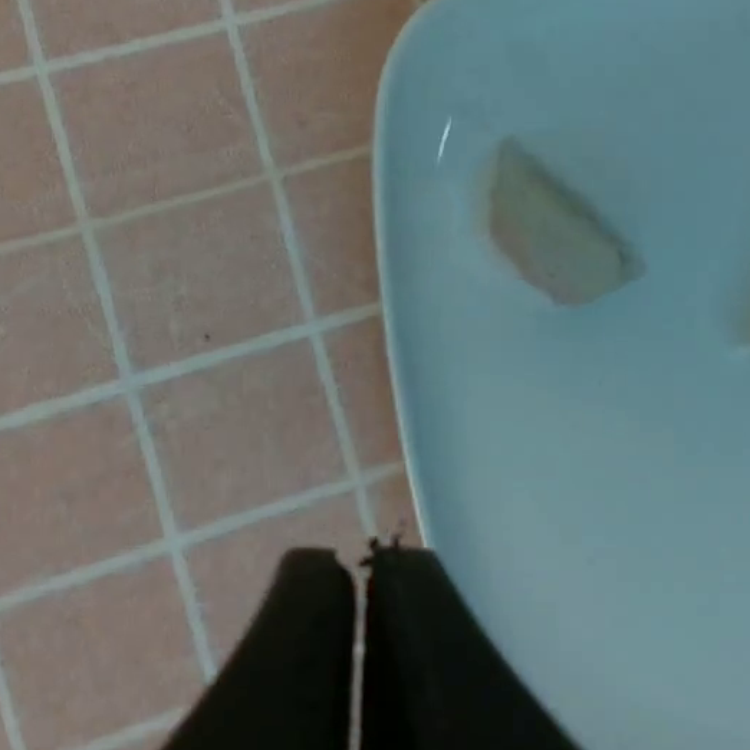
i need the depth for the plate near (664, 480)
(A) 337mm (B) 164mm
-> (A)
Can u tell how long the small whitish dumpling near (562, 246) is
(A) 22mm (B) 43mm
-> (B)
